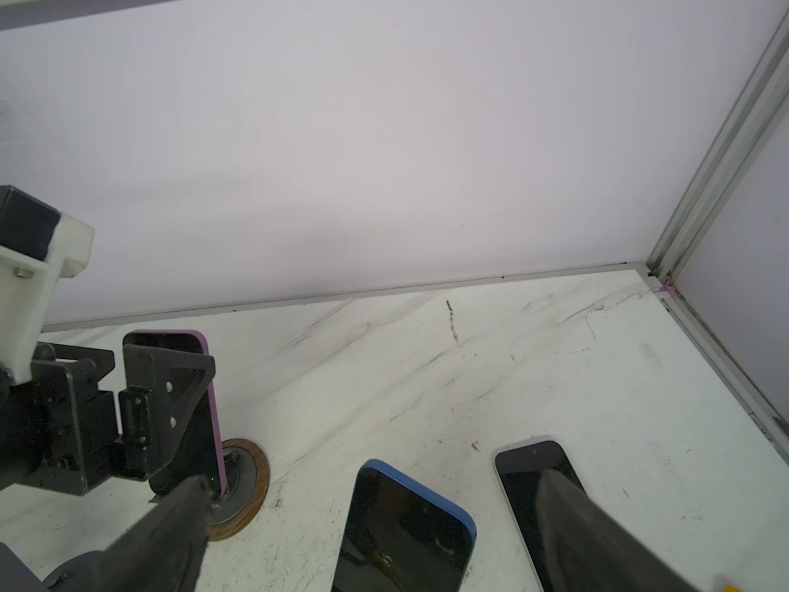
1. Is the blue-edged phone at 409,533 located at the right of the gripper, in this picture? Answer yes or no.
Yes.
2. Say the depth of the blue-edged phone at 409,533.
Roughly 7.6 inches.
3. The blue-edged phone at 409,533: how far above or below the gripper axis, as the wrist camera sees it?
Down 4.2 inches.
